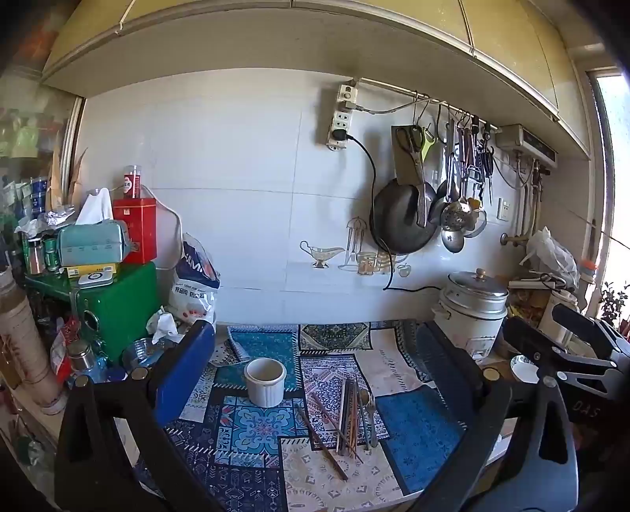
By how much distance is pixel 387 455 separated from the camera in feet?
1.16

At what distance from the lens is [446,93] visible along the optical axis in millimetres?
534

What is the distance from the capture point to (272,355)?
2.216 ft

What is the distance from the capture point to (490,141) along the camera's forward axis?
689 millimetres

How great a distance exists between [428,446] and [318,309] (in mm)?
534

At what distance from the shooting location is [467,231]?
690 millimetres

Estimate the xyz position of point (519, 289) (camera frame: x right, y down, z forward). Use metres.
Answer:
(0.882, 0.155, 0.758)

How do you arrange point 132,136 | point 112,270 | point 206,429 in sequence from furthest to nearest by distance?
point 132,136 → point 112,270 → point 206,429

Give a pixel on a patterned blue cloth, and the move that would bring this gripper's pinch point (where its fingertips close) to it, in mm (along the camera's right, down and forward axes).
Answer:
(417, 429), offset (239, 375, 284)

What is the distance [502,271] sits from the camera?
84.4cm

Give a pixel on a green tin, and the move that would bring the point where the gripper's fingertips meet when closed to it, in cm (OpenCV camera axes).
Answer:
(118, 303), offset (-46.7, 8.4, 29.4)

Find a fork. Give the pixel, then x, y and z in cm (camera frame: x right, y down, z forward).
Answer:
(368, 410), at (12.9, 37.9, 48.8)

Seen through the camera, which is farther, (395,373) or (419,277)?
(419,277)

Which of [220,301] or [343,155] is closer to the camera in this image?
[343,155]

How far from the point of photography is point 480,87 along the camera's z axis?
16.62 inches

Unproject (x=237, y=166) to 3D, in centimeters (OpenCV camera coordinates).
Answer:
(-22.3, -25.0, 63.3)

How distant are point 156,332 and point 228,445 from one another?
0.34 meters

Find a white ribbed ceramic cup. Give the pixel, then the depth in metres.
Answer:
(265, 381), 0.448 metres

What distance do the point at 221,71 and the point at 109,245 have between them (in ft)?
1.96

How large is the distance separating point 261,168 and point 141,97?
529mm

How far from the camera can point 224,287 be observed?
714mm
